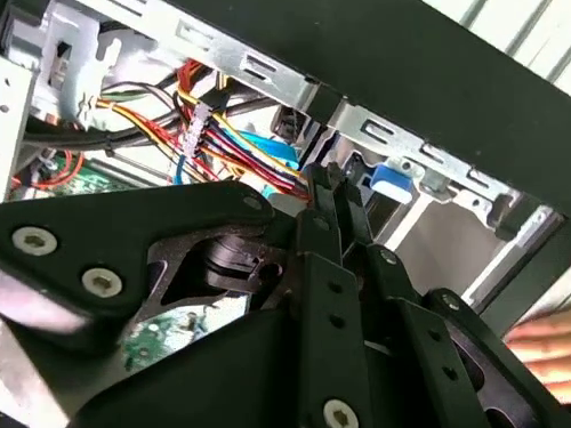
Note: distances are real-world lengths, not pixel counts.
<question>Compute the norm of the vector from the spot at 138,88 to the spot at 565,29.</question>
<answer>29.3 centimetres.</answer>
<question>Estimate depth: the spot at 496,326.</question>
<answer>20.0 centimetres.</answer>
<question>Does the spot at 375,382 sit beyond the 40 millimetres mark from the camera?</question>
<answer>Yes.</answer>
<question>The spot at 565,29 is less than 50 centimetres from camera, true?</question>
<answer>Yes.</answer>
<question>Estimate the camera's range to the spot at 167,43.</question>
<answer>14.6 centimetres.</answer>
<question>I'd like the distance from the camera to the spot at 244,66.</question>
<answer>14.9 centimetres.</answer>
